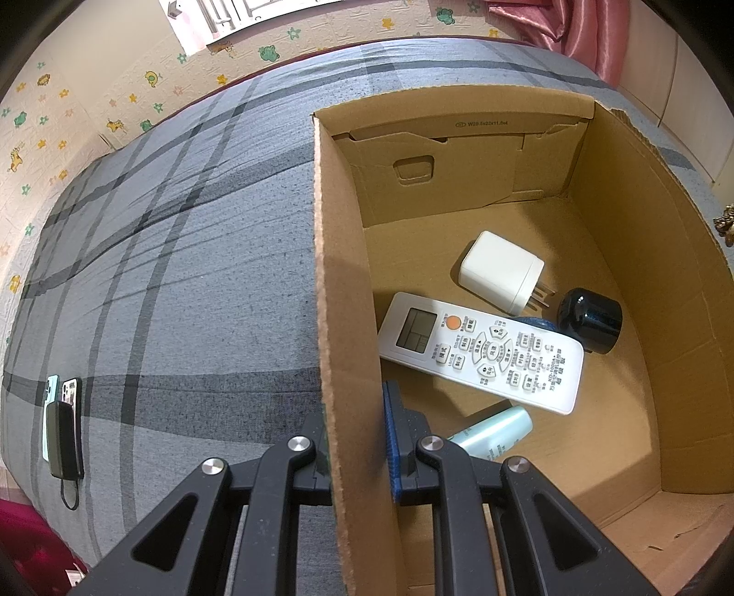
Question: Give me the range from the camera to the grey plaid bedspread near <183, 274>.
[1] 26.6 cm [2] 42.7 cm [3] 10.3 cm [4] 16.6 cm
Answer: 1

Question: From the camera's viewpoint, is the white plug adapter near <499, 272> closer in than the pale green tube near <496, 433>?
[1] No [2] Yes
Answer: 1

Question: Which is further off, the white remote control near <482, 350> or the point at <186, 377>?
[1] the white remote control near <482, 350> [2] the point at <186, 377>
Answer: 2

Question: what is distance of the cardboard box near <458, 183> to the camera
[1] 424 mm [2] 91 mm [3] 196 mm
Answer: 3

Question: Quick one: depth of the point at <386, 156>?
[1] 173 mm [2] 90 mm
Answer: 1

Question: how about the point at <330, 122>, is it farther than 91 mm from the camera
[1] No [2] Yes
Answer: 2

